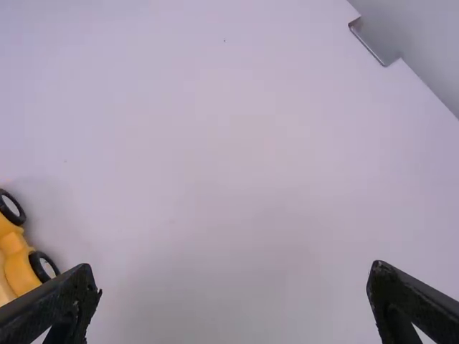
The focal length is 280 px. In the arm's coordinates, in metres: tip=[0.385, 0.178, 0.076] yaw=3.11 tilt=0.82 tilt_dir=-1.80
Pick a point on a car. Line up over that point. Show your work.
Car: at (27, 269)
Going straight down, the gripper lands at: (200, 277)
Offset right in the picture ≈ -0.099 m
Offset up in the picture ≈ 0.005 m
Picture right, in the arm's axes = (cos(yaw), sin(yaw)) = (cos(3.11), sin(3.11)) = (-1.000, 0.032)
Picture up, in the arm's axes = (-sin(yaw), cos(yaw)) = (-0.032, -1.000)
Move = offset right × picture right + offset up × picture up = -0.099 × (-1.000, 0.032) + 0.005 × (-0.032, -1.000) = (0.099, -0.008) m
Goal = tip + move = (0.385, 0.178) + (0.099, -0.008) = (0.484, 0.170) m
Length of the move = √(0.099² + (-0.008)²) = 0.099 m
Lined up before the move (within 0.02 m)? 0.099 ≥ 0.02, so no
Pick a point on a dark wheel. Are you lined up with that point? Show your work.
Dark wheel: at (11, 209)
Going straight down, the gripper lands at: (200, 277)
Offset right in the picture ≈ -0.121 m
Offset up in the picture ≈ 0.040 m
Picture right, in the arm's axes = (cos(yaw), sin(yaw)) = (cos(3.11), sin(3.11)) = (-1.000, 0.032)
Picture up, in the arm's axes = (-sin(yaw), cos(yaw)) = (-0.032, -1.000)
Move = offset right × picture right + offset up × picture up = -0.121 × (-1.000, 0.032) + 0.040 × (-0.032, -1.000) = (0.120, -0.044) m
Goal = tip + move = (0.385, 0.178) + (0.120, -0.044) = (0.505, 0.134) m
Length of the move = √(0.120² + (-0.044)²) = 0.128 m
Lined up (within 0.02 m)? 0.128 ≥ 0.02, so no
